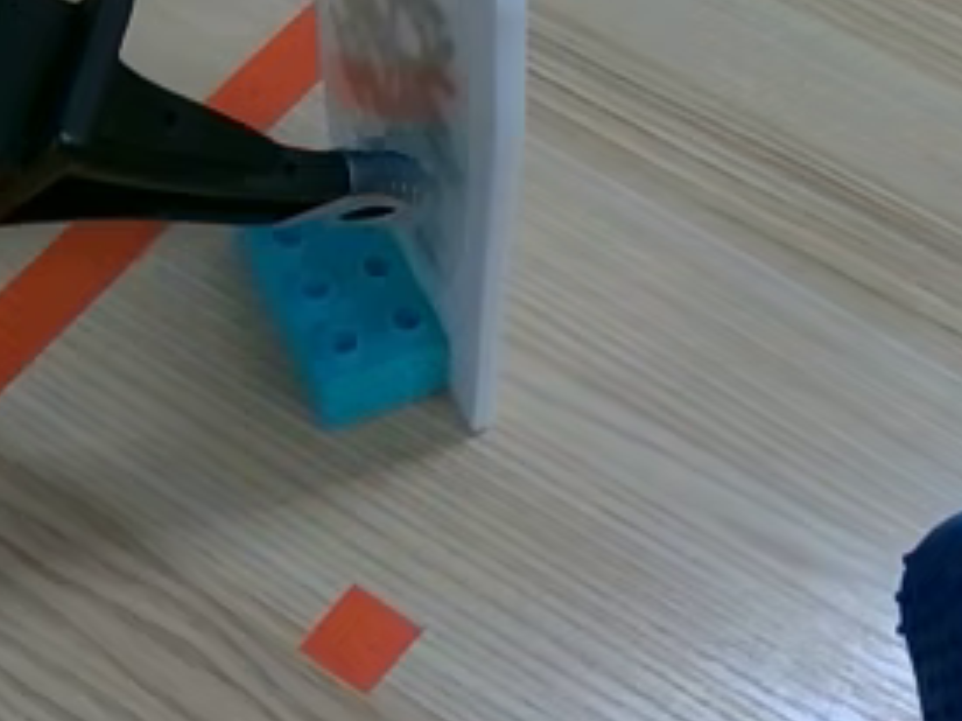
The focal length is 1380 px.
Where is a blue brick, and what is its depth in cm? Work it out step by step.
Position in the image: (355, 320)
Endpoints: (280, 339), (414, 278)
Apparent span = √((414 − 280)² + (339 − 278)²) = 147 px
Actual span ≈ 3.5 cm
Depth = focal length × actual span / apparent span = 1380 × 3.5 / 147 = 32.9 cm
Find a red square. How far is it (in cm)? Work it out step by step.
Position in the image: (365, 635)
Endpoints: (335, 673), (388, 603)
Apparent span = √((388 − 335)² + (673 − 603)²) = 88 px
Actual span ≈ 2.0 cm
Depth = focal length × actual span / apparent span = 1380 × 2.0 / 88 = 31.4 cm
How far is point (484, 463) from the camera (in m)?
0.332
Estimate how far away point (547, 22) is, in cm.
40.4
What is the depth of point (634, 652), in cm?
31.3
